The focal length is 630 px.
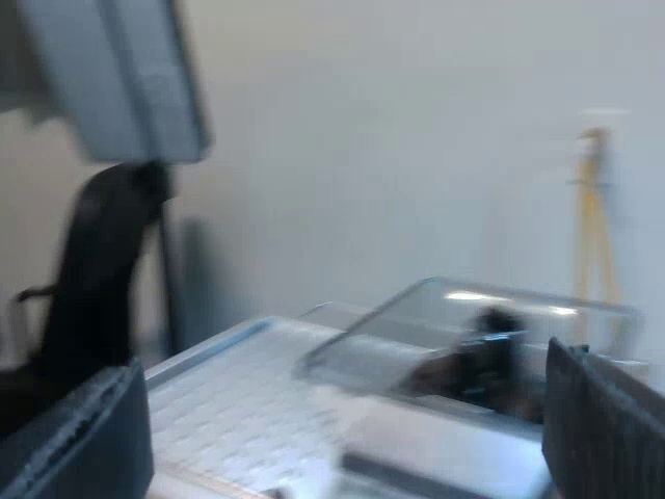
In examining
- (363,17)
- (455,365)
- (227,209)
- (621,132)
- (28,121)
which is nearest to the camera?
(455,365)

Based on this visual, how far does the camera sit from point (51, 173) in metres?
1.717

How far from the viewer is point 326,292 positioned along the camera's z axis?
4.563 ft

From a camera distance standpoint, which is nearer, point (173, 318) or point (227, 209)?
point (173, 318)

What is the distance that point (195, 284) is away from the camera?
61.95 inches

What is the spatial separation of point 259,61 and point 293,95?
0.102 metres

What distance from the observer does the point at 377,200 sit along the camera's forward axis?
1261 millimetres

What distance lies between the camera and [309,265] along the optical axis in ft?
4.567

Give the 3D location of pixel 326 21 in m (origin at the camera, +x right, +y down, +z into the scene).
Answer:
(-0.028, -0.450, 1.199)

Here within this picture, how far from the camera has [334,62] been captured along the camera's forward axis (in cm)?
121.7

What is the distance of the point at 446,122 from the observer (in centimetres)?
114.5

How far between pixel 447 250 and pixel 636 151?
1.210ft

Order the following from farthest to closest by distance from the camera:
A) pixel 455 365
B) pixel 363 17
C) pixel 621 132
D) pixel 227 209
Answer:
pixel 227 209, pixel 363 17, pixel 621 132, pixel 455 365

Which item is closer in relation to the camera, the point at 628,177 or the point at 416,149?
the point at 628,177

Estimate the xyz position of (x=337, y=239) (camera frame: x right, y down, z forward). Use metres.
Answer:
(-0.010, -0.045, 1.335)

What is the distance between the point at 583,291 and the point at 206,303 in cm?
88.8

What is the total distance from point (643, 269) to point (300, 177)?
2.208 feet

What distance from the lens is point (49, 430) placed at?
0.076m

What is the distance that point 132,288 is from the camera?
1.057 meters

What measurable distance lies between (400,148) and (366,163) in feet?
0.264

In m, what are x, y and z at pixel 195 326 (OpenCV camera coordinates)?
(-0.372, 0.169, 1.620)

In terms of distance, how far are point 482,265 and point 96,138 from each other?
741 millimetres

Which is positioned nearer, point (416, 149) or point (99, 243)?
point (99, 243)
